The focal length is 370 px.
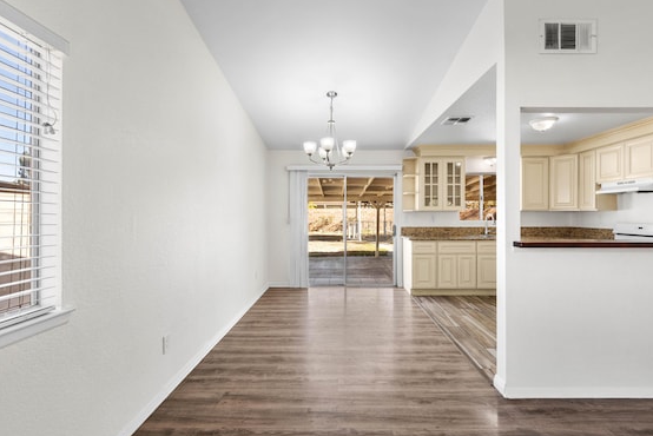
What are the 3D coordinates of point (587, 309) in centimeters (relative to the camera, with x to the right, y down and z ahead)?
(184, 64, 258)

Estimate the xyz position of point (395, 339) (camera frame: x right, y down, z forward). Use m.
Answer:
(0.70, 1.23, 3.77)

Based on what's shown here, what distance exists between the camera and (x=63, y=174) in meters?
1.67

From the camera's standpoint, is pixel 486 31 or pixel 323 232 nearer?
pixel 486 31

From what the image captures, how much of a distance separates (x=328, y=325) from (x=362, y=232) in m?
3.49

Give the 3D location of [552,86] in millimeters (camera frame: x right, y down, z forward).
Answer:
(1618, -942, 2598)

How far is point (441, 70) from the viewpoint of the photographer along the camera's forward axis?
3.91m

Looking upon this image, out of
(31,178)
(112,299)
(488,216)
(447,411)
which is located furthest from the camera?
(488,216)

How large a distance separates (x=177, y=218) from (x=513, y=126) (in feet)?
8.32

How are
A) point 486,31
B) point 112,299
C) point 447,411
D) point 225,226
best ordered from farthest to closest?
point 225,226
point 486,31
point 447,411
point 112,299

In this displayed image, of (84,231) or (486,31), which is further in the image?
(486,31)

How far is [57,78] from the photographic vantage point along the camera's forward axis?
166 cm

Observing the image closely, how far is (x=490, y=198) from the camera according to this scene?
662cm

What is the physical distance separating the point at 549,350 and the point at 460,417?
32.8 inches

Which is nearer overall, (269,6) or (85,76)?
(85,76)

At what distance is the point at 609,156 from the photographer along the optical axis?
490 centimetres

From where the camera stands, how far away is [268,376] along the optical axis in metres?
2.95

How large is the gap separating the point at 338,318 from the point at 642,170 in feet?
13.3

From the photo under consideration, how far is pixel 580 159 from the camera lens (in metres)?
5.49

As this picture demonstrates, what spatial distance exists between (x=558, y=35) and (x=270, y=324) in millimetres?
3839

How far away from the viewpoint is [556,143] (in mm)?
5723

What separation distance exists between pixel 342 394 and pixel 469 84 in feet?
9.02

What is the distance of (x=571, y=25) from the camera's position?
2.59 m
